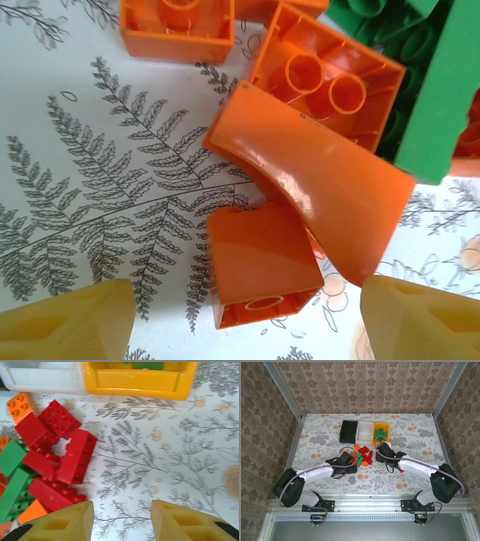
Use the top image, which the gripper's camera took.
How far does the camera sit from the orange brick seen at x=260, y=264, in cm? 9.4cm.
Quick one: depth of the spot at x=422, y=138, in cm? 9.6cm.
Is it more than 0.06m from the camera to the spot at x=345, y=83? Yep.
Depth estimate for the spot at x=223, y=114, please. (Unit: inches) 3.2in.
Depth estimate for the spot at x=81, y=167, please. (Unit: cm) 10.5cm.
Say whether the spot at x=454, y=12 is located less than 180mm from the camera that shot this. Yep.
